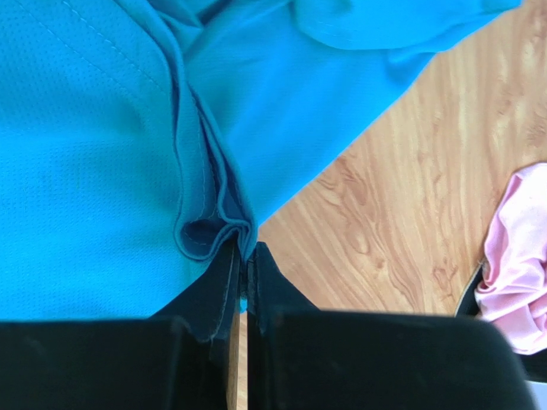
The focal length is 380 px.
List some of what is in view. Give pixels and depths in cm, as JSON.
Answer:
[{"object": "teal t-shirt", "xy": [46, 134], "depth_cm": 13.1}]

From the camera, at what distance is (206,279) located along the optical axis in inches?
3.92

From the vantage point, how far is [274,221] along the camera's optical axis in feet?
0.78

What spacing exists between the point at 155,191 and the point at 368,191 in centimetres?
16.1

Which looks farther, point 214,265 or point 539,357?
point 539,357

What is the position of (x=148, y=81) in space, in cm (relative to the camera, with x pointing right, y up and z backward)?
(-4.8, 4.7, -14.2)

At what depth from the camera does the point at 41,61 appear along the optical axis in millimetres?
123

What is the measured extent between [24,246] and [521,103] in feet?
1.20

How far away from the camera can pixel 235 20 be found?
151mm

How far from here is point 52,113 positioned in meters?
0.13

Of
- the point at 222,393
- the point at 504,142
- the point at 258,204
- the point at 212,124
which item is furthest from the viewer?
the point at 504,142

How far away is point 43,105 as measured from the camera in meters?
0.13

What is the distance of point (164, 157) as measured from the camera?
0.16 metres

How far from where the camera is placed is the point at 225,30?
151 millimetres

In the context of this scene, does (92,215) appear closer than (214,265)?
No

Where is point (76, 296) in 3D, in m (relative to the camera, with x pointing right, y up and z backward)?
(-0.091, -0.042, -0.168)

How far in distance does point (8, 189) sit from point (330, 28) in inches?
5.77

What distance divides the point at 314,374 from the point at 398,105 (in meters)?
0.24
